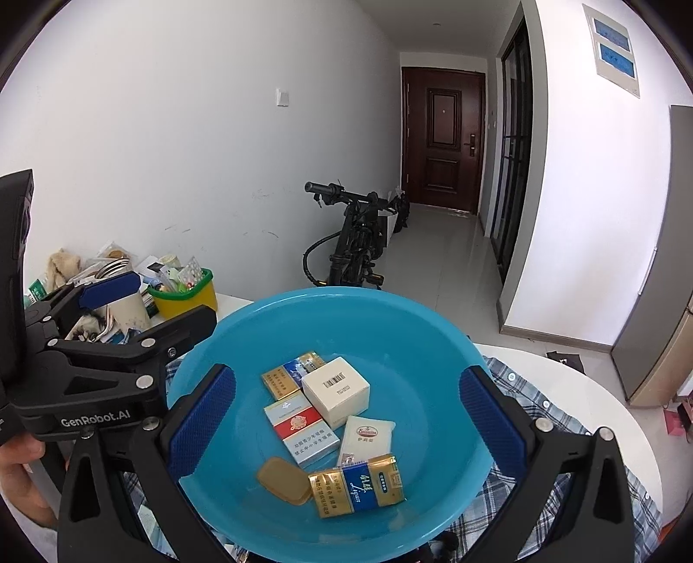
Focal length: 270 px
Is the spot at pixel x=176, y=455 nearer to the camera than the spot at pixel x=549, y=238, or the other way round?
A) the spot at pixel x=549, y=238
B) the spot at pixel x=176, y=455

B

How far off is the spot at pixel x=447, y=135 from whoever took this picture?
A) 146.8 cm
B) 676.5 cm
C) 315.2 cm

C

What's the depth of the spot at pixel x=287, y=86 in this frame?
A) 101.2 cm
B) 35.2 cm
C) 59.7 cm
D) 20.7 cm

A

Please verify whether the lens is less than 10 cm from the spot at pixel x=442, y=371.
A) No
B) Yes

A

